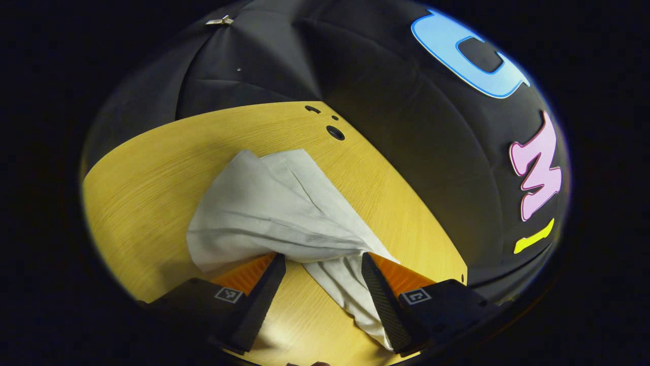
What depth would a depth sensor at the camera report for the spot at <399, 93>?
Options: 68.0 cm | 32.1 cm
32.1 cm
So which is further, the spot at <431, 176> or the spot at <374, 200>?
Options: the spot at <374, 200> | the spot at <431, 176>
the spot at <431, 176>
Camera distance of the spot at <279, 236>?
Options: 22.8 cm | 15.6 cm
15.6 cm
